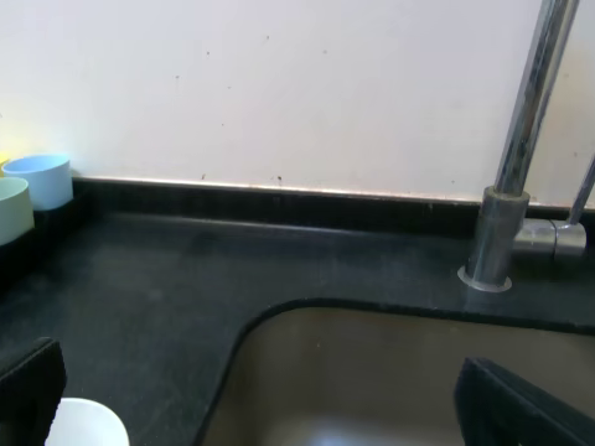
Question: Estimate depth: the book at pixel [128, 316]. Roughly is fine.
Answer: This photo doesn't show any book.

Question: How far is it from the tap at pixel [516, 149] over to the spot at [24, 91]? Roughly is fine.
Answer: About 581 mm.

